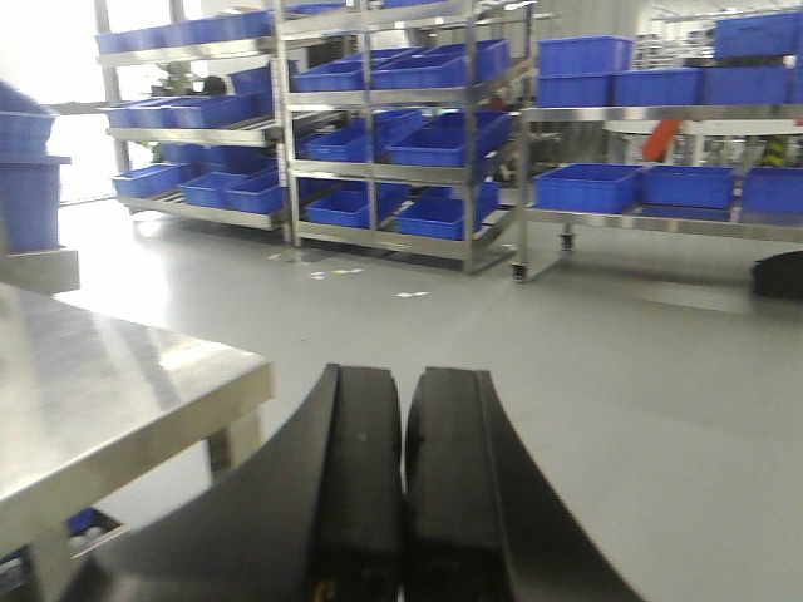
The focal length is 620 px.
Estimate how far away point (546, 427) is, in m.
1.771
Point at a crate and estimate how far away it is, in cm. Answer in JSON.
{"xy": [597, 55], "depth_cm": 256.1}
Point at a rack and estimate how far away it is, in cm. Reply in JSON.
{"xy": [784, 228], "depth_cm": 236.1}
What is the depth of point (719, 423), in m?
1.751
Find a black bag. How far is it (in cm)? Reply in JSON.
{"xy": [776, 275], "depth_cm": 261.6}
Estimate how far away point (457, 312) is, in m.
2.600
